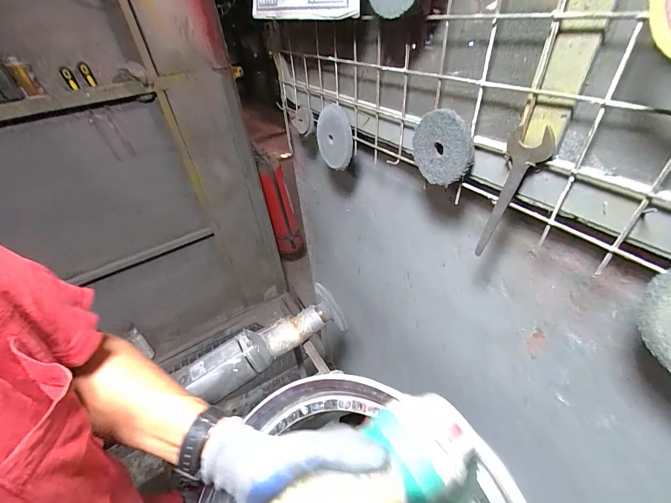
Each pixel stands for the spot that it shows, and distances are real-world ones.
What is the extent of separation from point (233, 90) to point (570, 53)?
46.10 inches

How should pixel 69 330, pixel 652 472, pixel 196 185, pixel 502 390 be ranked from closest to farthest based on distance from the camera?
pixel 69 330 < pixel 652 472 < pixel 502 390 < pixel 196 185

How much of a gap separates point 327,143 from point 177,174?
0.840 m

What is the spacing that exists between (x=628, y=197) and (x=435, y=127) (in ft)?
0.646

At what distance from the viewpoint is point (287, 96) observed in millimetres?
716

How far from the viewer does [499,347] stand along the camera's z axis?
0.517m

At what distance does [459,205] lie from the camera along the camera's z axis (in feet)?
1.526

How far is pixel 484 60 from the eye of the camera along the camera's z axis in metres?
0.311

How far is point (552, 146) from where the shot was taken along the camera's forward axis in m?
0.282

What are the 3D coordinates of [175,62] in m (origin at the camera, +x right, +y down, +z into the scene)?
(-0.519, -0.612, 0.992)

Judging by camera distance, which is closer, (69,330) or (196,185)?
(69,330)

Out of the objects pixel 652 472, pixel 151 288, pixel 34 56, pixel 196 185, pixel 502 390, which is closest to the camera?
pixel 652 472

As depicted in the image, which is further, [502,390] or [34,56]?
[34,56]

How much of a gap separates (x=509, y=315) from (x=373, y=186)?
1.086ft

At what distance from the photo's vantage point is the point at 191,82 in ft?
3.428

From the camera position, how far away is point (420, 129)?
0.387m

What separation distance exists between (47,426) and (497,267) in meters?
0.500

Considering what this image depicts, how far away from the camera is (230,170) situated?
1262mm

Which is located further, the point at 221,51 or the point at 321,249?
the point at 221,51

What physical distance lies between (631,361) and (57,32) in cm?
140.3

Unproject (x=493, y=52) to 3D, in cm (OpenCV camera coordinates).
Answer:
(15.9, -20.1, 30.9)

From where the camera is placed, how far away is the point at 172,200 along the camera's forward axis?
1.208 m

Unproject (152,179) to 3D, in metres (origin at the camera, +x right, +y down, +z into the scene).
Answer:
(-0.684, -0.270, 1.146)
